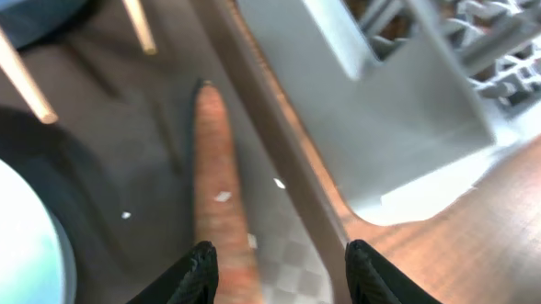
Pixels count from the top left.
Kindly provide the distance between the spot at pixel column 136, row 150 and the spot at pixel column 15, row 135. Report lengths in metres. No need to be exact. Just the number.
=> 0.05
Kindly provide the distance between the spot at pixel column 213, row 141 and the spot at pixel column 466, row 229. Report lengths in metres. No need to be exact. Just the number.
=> 0.17
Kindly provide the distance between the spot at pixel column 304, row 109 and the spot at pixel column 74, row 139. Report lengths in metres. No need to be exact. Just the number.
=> 0.12
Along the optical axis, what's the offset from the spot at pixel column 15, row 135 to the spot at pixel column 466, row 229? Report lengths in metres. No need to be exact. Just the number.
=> 0.05
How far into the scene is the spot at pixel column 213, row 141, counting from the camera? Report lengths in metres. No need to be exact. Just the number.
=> 0.16
